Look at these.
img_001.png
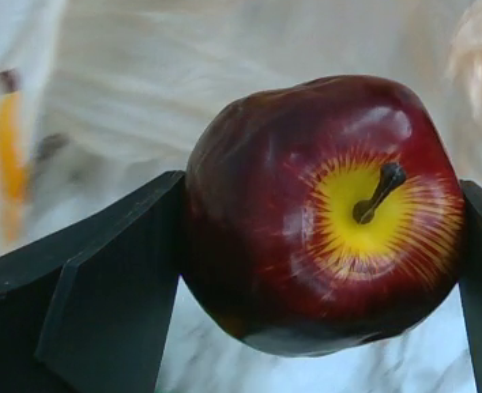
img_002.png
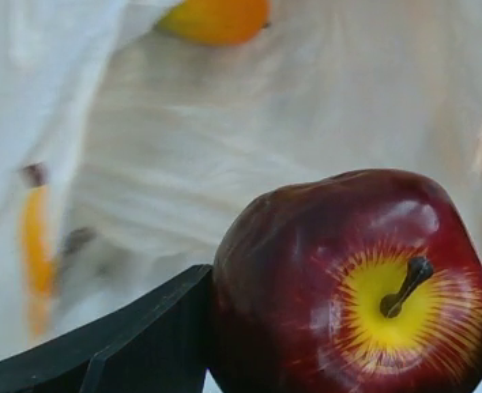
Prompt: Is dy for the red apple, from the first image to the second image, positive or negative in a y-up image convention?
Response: negative

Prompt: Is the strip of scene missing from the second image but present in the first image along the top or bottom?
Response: bottom

